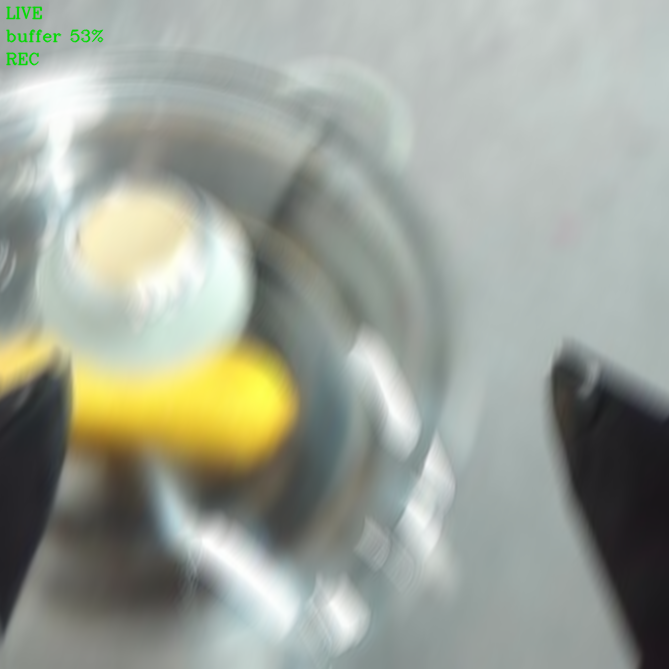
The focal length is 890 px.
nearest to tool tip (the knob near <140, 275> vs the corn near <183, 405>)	The knob
